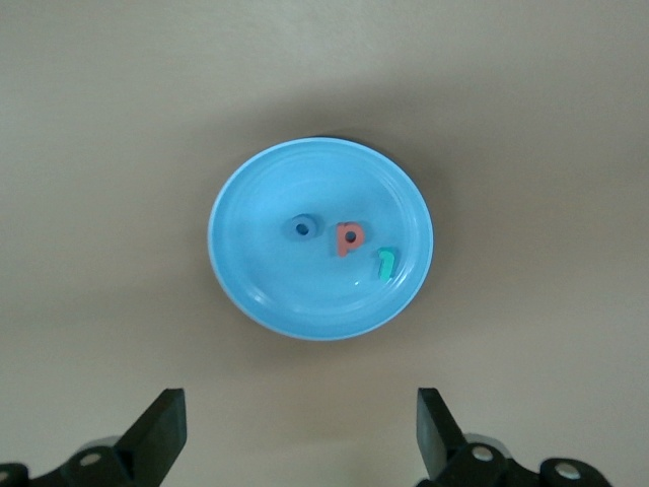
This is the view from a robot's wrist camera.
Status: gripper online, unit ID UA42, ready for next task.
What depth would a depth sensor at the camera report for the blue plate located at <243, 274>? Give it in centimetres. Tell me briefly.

About 37.0 cm.

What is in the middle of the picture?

It is a round blue plate with small colored pieces on it.

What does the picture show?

A blue plate holding three small letter-like pieces in blue, red and green sits on a plain pale surface, with two black gripper fingers at the bottom edge.

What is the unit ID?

UA42

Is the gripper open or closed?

Open

